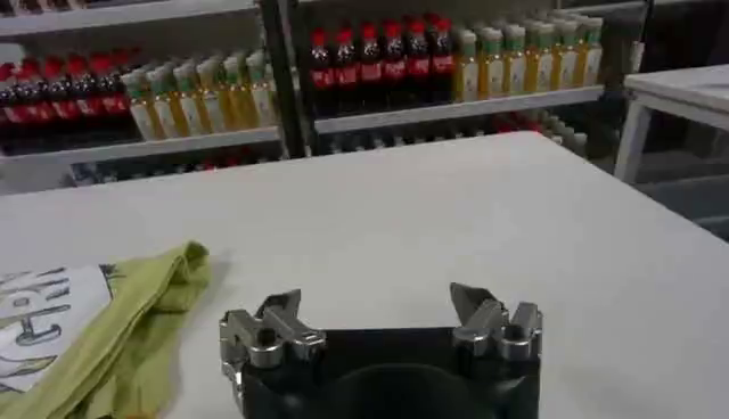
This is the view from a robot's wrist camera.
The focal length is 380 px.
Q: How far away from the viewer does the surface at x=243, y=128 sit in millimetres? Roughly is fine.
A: 1144
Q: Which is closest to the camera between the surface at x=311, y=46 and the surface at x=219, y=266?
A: surface at x=219, y=266
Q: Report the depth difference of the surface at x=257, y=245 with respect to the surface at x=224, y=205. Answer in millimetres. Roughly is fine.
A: -100
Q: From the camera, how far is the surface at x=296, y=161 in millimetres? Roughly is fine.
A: 659
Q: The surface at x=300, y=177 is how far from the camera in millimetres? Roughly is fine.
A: 602
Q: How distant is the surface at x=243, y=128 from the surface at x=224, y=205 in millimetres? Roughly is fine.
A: 680
